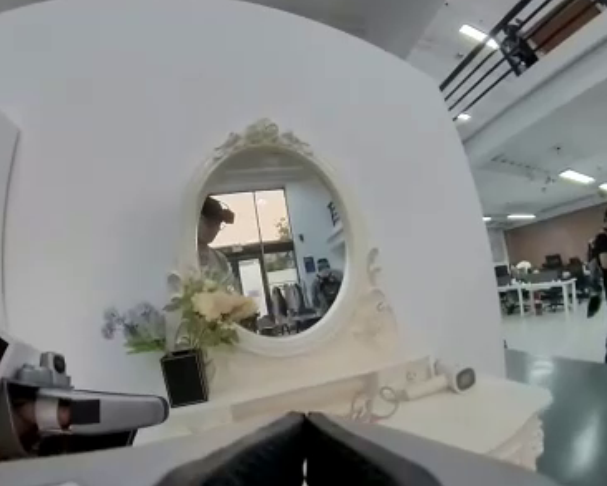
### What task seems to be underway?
A gripper seems to be working at a dressing table, perhaps to handle the hair dryer lying on it.

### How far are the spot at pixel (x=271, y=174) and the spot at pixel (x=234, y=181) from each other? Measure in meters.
0.121 m

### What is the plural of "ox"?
Oxen.

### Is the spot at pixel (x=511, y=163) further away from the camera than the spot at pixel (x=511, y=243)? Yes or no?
No

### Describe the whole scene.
A cream dressing table with an ornate oval mirror stands against a white wall, with a black vase of flowers and a hair dryer on top. The mirror reflects people and large windows. To the right is an open office-like space with white tables, ceiling lights and an upper level with a railing.

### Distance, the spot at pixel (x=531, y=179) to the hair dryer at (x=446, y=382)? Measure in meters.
4.950 m

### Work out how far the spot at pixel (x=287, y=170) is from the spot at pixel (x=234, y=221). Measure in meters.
0.246 m

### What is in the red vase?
The vase is black; it holds flowers.

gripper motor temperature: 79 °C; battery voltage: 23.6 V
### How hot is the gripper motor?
The gripper motor is at 79 °C.

